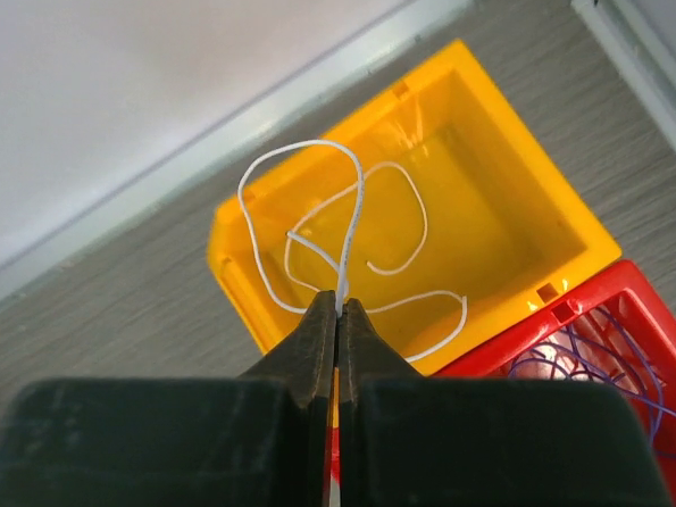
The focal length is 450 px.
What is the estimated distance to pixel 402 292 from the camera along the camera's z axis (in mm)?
275

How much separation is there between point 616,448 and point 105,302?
34.8 centimetres

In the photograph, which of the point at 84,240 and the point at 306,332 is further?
the point at 84,240

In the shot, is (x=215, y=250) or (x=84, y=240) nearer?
(x=215, y=250)

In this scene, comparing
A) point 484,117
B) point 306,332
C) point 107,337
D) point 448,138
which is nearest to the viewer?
point 306,332

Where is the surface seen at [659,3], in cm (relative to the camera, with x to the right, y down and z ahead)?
(20.6, -15.9, 27.8)

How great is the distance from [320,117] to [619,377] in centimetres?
23.7

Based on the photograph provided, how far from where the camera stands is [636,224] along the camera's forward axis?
0.251m

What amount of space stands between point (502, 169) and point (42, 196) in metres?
0.295

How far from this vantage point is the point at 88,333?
324 mm

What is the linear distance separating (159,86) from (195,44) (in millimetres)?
36

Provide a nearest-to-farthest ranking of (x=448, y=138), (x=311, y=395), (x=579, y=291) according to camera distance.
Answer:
(x=311, y=395), (x=579, y=291), (x=448, y=138)

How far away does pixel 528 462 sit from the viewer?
0.031 m

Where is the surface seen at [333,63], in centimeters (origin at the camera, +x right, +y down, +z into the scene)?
(-0.3, -13.3, 31.0)

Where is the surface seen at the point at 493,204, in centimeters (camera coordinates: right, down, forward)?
(9.2, -2.9, 26.1)

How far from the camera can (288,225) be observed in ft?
0.882

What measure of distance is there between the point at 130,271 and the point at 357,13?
23.6cm

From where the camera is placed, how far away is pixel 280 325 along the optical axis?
250 millimetres

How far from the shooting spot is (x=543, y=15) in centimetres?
27.6

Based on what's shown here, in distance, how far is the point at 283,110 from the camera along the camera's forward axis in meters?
0.317

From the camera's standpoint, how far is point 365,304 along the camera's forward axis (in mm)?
279

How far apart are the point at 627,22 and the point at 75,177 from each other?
38.7 centimetres

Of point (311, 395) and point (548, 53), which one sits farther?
point (548, 53)
